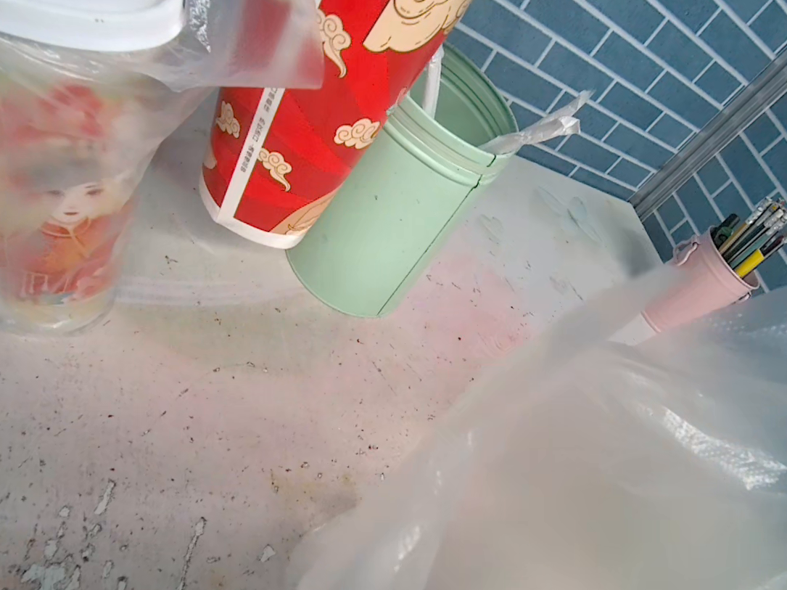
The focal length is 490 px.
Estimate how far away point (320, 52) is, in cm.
19.3
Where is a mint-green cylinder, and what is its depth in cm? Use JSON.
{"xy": [423, 173], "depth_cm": 29.0}
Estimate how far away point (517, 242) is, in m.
0.568
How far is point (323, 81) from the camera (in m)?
0.205
